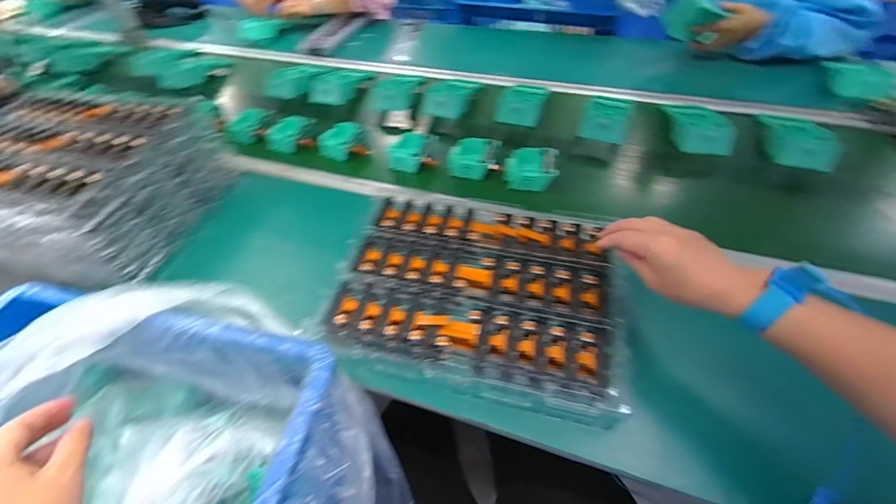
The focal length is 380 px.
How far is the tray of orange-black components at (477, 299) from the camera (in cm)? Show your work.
Endpoints: (326, 331), (626, 406)
Physical span ≈ 41.4 cm
Span in pixels = √((626 − 326)² + (406 − 331)²) = 309 px
Distance = focal length × physical span / span in pixels = 380 × 41.4 / 309 = 50.9 cm
